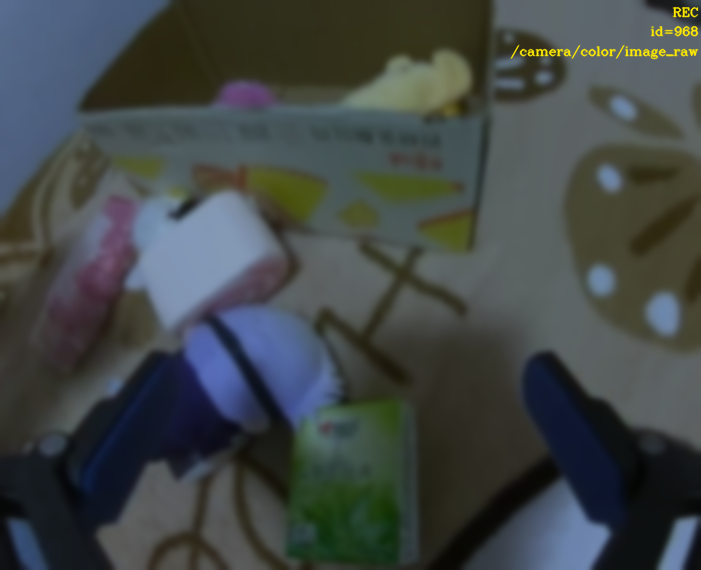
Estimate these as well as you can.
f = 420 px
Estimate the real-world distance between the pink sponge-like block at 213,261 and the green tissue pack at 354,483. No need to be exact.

129mm

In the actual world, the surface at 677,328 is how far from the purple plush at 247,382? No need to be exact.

239mm

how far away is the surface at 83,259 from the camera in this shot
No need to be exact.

255mm

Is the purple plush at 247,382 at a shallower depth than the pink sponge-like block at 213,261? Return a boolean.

true

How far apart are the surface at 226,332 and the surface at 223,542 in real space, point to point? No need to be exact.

118mm

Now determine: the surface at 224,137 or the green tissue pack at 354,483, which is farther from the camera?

the surface at 224,137

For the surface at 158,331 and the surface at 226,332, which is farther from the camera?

the surface at 158,331

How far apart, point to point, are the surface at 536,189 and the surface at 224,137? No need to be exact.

194mm

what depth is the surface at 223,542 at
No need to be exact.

185mm

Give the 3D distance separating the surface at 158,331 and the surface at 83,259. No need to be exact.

84mm

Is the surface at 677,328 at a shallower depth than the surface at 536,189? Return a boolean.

true

